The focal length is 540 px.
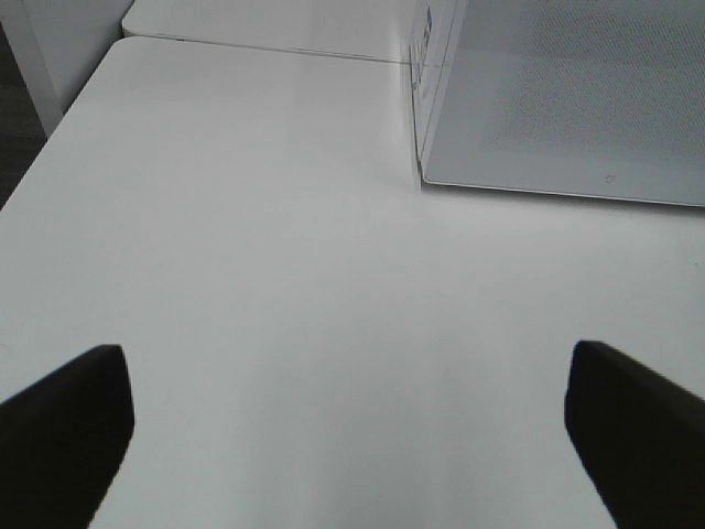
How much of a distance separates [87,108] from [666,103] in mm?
553

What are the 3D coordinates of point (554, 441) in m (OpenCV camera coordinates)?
(0.136, 0.134, 0.365)

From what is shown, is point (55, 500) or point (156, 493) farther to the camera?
point (156, 493)

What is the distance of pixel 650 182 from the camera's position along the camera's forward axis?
20.14 inches

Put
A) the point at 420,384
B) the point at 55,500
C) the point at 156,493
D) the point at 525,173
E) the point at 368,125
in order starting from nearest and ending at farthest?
the point at 55,500 < the point at 156,493 < the point at 420,384 < the point at 525,173 < the point at 368,125

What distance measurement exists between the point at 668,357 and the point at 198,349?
353 millimetres

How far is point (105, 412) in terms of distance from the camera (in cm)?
10.8

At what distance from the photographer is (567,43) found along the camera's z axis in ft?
1.358

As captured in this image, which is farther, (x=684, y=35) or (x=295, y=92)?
(x=295, y=92)

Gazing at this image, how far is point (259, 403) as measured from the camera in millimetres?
364

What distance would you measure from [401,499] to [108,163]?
1.306ft

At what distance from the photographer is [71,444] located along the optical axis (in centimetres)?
9.7

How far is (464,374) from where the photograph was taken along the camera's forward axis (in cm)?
39.3

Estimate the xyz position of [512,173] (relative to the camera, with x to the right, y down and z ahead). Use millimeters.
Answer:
(151, -62, 507)

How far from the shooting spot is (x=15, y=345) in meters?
0.380

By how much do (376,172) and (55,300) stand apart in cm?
30.2

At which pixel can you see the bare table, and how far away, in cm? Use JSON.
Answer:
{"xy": [243, 241], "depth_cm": 46.5}

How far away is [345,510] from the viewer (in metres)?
0.322
